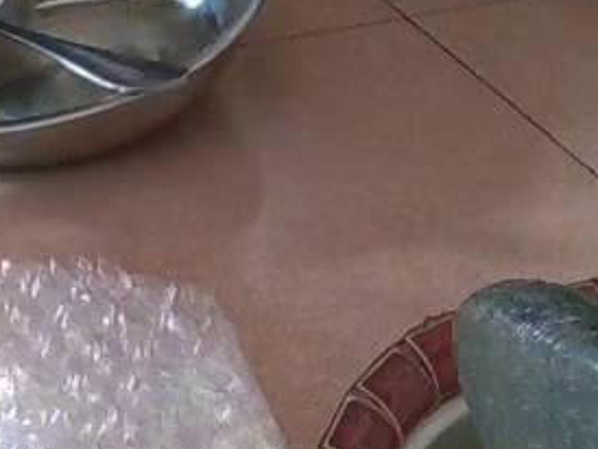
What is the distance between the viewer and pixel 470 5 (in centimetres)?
41.4

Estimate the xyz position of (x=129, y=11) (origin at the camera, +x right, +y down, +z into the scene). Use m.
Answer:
(-0.080, -0.100, 0.402)

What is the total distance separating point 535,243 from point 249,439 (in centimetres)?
13.8

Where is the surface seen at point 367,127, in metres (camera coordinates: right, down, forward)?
(0.024, -0.036, 0.332)

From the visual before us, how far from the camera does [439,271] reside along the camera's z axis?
0.265m

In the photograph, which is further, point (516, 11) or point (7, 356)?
point (516, 11)

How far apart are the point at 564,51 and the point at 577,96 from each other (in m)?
0.037

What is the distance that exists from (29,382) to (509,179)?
0.186 m

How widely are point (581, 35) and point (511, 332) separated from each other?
321 millimetres

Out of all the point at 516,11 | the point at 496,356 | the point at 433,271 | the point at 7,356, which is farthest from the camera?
the point at 516,11

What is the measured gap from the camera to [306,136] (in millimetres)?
327

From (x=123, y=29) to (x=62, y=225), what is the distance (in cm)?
14.5

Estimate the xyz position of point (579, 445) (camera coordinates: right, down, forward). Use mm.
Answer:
(24, 20, 80)

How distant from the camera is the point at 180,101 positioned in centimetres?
31.2

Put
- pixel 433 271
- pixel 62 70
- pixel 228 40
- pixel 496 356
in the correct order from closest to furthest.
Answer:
pixel 496 356
pixel 433 271
pixel 228 40
pixel 62 70

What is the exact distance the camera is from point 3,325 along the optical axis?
0.186 metres

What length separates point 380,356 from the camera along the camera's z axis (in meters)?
0.238

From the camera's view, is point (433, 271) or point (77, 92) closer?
point (433, 271)

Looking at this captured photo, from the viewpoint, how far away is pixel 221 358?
0.190m

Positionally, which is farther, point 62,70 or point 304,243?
point 62,70

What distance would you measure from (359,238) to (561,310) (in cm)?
18.9

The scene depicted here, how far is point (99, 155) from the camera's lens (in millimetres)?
314

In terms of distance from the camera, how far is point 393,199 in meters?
0.295
